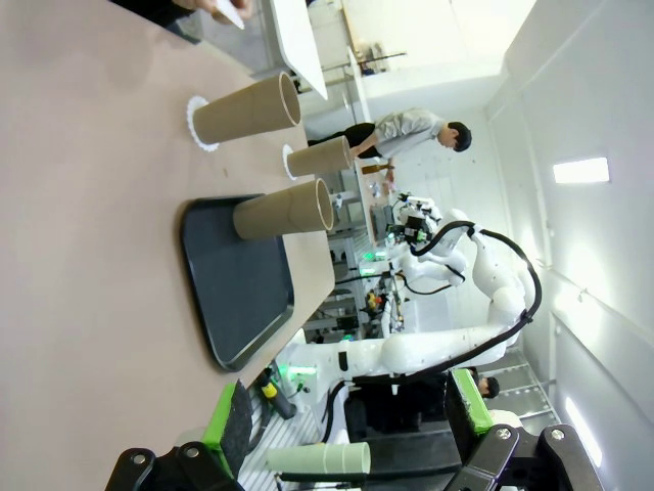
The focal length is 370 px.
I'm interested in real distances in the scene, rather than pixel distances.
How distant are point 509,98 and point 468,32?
3.687ft

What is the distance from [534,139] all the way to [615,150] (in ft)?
5.031

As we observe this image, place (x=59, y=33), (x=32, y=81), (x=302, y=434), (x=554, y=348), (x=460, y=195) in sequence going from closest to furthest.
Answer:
(x=32, y=81)
(x=59, y=33)
(x=302, y=434)
(x=554, y=348)
(x=460, y=195)

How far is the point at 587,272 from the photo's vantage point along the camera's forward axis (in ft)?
9.412

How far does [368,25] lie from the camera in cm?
450.3

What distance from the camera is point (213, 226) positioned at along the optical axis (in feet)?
1.842

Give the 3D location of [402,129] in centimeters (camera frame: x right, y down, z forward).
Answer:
(54.2, -87.8, 255.2)

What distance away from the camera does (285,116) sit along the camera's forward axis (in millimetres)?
508

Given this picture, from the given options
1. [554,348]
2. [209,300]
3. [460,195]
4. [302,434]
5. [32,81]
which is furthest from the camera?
[460,195]

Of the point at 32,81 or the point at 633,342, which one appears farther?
the point at 633,342

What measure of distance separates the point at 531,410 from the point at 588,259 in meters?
1.864

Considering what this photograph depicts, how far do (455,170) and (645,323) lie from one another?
361.6cm

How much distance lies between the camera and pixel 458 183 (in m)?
5.119

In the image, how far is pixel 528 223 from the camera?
4.214 meters

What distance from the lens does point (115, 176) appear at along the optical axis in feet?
1.227

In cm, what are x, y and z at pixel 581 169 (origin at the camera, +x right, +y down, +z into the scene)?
(221.4, -71.3, 264.8)

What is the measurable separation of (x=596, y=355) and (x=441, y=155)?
136.98 inches

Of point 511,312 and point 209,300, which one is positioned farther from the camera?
point 511,312

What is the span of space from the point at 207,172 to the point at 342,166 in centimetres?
41.7

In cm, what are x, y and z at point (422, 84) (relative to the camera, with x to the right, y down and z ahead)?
(103.8, -181.0, 367.9)

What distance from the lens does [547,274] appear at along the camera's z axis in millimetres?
3780

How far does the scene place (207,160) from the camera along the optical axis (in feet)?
1.890

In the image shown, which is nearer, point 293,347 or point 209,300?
point 209,300
